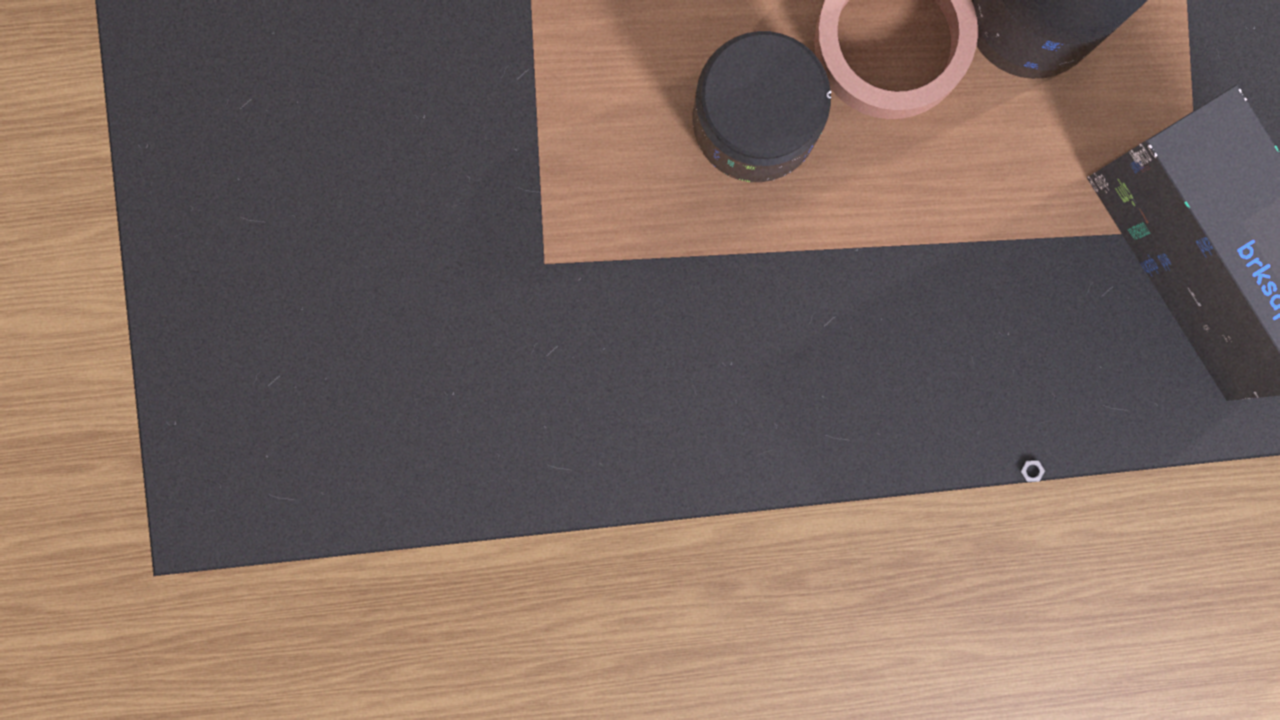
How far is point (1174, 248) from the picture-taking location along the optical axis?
1.726m

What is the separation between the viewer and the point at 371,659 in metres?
2.730

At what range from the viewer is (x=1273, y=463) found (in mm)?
2737

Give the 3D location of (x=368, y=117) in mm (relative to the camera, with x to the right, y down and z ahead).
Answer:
(-173, -155, 1852)

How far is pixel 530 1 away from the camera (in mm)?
1854

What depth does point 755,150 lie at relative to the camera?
5.642 feet

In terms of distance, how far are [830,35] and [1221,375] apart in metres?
0.323

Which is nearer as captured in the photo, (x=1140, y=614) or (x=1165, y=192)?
(x=1165, y=192)

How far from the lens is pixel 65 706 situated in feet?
8.953

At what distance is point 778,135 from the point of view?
1.720 metres

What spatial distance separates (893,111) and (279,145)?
15.37 inches

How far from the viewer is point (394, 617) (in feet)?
8.962

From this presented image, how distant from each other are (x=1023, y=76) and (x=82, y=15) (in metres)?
1.198

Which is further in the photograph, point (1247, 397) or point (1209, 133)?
point (1247, 397)

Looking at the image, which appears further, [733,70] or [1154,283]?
[1154,283]

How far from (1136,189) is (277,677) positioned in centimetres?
125.1

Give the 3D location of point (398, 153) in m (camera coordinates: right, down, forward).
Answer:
(-0.154, -0.132, 1.851)
